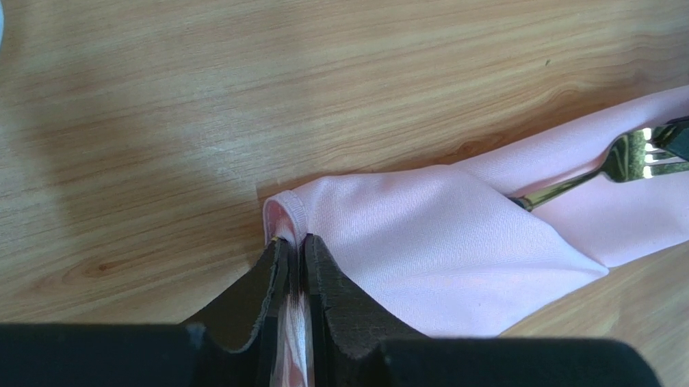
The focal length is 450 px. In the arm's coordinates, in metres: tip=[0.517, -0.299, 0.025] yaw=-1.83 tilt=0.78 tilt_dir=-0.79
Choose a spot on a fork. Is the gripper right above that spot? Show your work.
Fork: pixel (624, 158)
Going straight down, the gripper lands at: (286, 238)
Error right in the image ≈ 0.161 m
Error up in the image ≈ 0.021 m
Image right, in the arm's axes = (cos(yaw), sin(yaw)) = (cos(-1.83), sin(-1.83)) = (-0.256, -0.967)
Image up, in the arm's axes = (-sin(yaw), cos(yaw)) = (0.967, -0.256)
Move = error right × image right + error up × image up = 0.161 × (-0.256, -0.967) + 0.021 × (0.967, -0.256) = (-0.021, -0.161) m
New position = tip + move = (0.517, -0.299) + (-0.021, -0.161) = (0.496, -0.460) m
Distance to move = √((-0.021)² + (-0.161)²) = 0.162 m
Lined up (within 0.02 m)? 0.162 ≥ 0.02, so no
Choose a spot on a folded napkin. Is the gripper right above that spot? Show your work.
Folded napkin: pixel (431, 246)
Going straight down, the gripper lands at: (286, 238)
Error right in the image ≈ 0.050 m
Error up in the image ≈ -0.005 m
Image right, in the arm's axes = (cos(yaw), sin(yaw)) = (cos(-1.83), sin(-1.83)) = (-0.256, -0.967)
Image up, in the arm's axes = (-sin(yaw), cos(yaw)) = (0.967, -0.256)
Move = error right × image right + error up × image up = 0.050 × (-0.256, -0.967) + (-0.005) × (0.967, -0.256) = (-0.018, -0.047) m
New position = tip + move = (0.517, -0.299) + (-0.018, -0.047) = (0.499, -0.346) m
Distance to move = √((-0.018)² + (-0.047)²) = 0.050 m
Lined up (within 0.02 m)? 0.050 ≥ 0.02, so no
